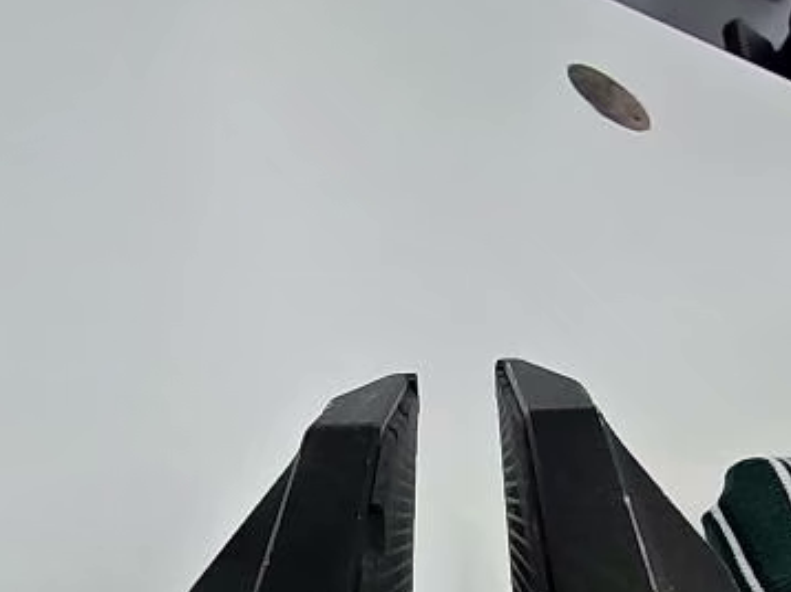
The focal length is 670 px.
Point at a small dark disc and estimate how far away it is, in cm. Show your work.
Position in the image: (610, 98)
Edges: (571, 64), (646, 129)
Size in the image = √((646 − 571)² + (129 − 64)²) = 99 px
Actual size ≈ 6.0 cm
Depth = focal length × actual size ÷ size in the image = 670 × 6.0 ÷ 99 = 40.6 cm
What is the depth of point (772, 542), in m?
0.190
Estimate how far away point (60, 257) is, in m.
0.173
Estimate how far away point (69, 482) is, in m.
0.140
